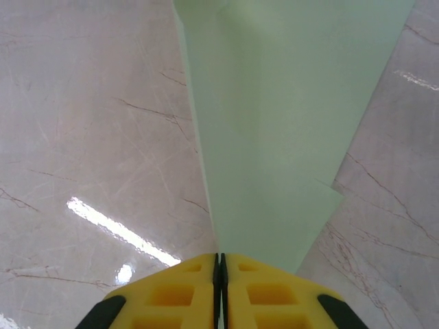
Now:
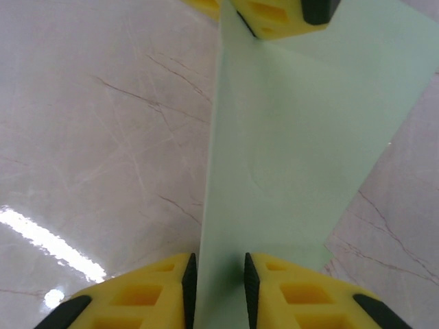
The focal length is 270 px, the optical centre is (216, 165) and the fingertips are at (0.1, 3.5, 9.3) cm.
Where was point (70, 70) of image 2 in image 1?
[98, 96]
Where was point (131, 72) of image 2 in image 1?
[148, 91]
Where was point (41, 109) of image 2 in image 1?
[79, 133]
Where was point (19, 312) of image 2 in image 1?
[86, 297]
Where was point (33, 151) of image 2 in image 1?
[78, 169]
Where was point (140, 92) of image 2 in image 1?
[158, 108]
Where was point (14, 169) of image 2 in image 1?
[66, 185]
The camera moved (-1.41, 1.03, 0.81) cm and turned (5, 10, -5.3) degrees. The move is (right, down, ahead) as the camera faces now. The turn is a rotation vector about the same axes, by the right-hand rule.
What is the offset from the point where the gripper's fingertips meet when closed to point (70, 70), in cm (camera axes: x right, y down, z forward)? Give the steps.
In image 1: (98, 96)
Lens distortion: small
With the camera's turn undone = (98, 96) rotated by (-5, -10, 5.3) degrees = (47, 102)
Disparity in y = 102 - 70 = 32 px
Pixels from centre = 102 - 165 = -63 px
Depth = (focal length * move down - pixels from centre * move ahead) / disparity = (270 * 1.03 - (-63) * 0.81) / 32 = (278.1 - (-51.03)) / 32 = 329.13 / 32 = 10.3 cm
Right of the camera = (x - centre x) * depth / focal length = (70 - 216) * 10.3 / 270 = -5.6 cm
Down from the camera = (y - centre y) * depth / focal length = (70 - 165) * 10.3 / 270 = -3.6 cm
Offset = (right, down, depth) - fingertips = (-5.6, -3.6, 10.3) - (0.1, 3.5, 9.3) = (-5.7, -7.1, 1.0) cm
Would the fingertips close on that exact spot? no
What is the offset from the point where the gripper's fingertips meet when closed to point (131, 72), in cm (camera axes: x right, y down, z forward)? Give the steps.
In image 1: (148, 91)
Lens distortion: small
With the camera's turn undone = (148, 91) rotated by (-5, -10, 5.3) degrees = (104, 104)
Disparity in y = 104 - 72 = 32 px
Pixels from centre = 104 - 165 = -61 px
Depth = (focal length * move down - pixels from centre * move ahead) / disparity = (270 * 1.03 - (-61) * 0.81) / 32 = (278.1 - (-49.41)) / 32 = 327.51 / 32 = 10.2 cm
Right of the camera = (x - centre x) * depth / focal length = (131 - 216) * 10.2 / 270 = -3.2 cm
Down from the camera = (y - centre y) * depth / focal length = (72 - 165) * 10.2 / 270 = -3.5 cm
Offset = (right, down, depth) - fingertips = (-3.2, -3.5, 10.2) - (0.1, 3.5, 9.3) = (-3.3, -7.0, 0.9) cm
Would the fingertips close on that exact spot? no
